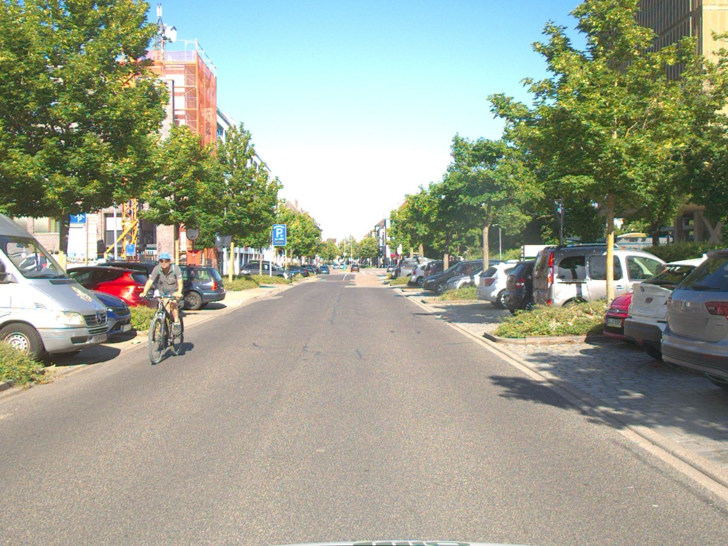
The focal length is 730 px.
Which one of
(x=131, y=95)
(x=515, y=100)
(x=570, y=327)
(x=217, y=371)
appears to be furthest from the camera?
(x=131, y=95)

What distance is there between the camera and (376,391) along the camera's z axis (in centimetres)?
866

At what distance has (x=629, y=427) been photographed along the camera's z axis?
22.6ft

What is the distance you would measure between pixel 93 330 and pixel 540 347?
7436 millimetres

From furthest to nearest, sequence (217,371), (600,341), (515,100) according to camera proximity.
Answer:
(515,100) > (600,341) > (217,371)

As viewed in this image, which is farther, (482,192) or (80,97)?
(482,192)

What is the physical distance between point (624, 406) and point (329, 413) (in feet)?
10.1

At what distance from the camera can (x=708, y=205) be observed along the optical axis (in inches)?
1086

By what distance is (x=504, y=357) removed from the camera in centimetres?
1180

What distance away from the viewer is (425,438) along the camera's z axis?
627cm

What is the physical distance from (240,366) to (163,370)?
113cm

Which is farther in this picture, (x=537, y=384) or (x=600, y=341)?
(x=600, y=341)

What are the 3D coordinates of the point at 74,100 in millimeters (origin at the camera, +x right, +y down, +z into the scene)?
(-6188, -3513, 15762)

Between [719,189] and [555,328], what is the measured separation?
655 inches

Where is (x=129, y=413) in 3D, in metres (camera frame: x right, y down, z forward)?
(-2.43, 1.39, 7.65)

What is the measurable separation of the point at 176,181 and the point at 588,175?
57.1 ft

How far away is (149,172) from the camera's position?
18.4 meters

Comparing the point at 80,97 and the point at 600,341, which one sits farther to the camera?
the point at 80,97

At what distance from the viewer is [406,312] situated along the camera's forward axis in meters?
22.1

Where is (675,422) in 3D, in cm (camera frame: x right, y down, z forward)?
(293, 134, 687)

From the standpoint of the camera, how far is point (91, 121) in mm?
19199

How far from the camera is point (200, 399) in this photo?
27.0 feet

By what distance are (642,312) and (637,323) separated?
172 mm
